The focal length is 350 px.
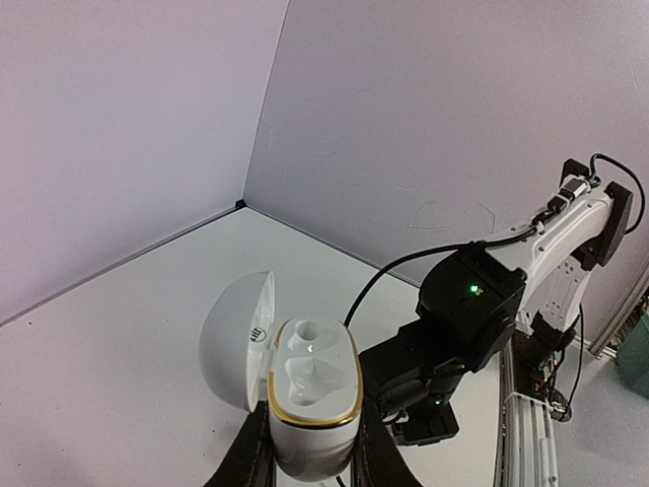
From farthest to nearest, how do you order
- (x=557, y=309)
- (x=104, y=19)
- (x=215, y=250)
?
(x=215, y=250), (x=557, y=309), (x=104, y=19)

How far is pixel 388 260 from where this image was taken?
2.753ft

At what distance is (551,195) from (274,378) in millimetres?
780

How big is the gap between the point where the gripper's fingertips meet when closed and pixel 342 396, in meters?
0.030

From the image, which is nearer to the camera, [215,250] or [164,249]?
[164,249]

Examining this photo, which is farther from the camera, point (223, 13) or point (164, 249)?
point (164, 249)

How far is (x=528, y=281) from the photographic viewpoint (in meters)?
0.249

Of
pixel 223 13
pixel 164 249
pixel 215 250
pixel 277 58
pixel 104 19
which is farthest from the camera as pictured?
pixel 277 58

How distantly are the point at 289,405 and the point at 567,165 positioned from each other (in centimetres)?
45.4

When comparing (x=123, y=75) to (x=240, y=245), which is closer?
(x=123, y=75)

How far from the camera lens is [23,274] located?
0.393 metres

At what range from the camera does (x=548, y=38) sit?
516mm

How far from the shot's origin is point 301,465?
0.226 ft

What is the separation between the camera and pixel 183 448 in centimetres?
32.1

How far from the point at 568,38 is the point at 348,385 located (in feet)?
2.643

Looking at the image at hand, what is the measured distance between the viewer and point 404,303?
2.294 ft

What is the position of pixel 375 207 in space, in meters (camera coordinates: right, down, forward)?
(0.144, -0.071, 0.807)

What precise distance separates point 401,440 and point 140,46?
0.655 meters

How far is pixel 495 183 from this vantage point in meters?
0.678

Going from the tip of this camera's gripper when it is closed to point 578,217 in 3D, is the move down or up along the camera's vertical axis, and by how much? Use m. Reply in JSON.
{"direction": "up", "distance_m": 0.073}

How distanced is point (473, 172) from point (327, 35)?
45.4cm

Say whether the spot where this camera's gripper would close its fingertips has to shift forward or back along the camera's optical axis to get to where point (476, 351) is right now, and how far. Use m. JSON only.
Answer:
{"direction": "forward", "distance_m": 0.157}

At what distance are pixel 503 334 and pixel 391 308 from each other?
0.438 m

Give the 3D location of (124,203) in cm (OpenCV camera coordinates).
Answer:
(-34.1, -6.1, 55.0)

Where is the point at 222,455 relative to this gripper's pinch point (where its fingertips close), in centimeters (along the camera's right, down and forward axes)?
(-10.5, 19.5, 23.7)

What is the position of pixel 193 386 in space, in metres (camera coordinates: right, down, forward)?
(-0.160, 0.194, 0.404)

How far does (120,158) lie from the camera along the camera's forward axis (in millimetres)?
499
